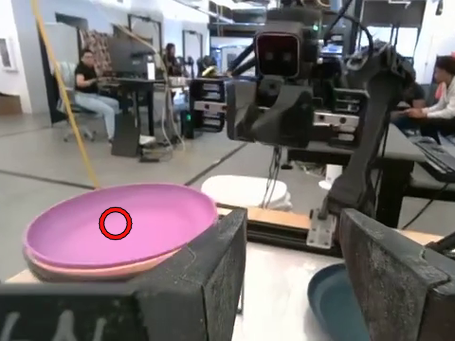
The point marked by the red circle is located 32.6cm from the end effector's fingertips.
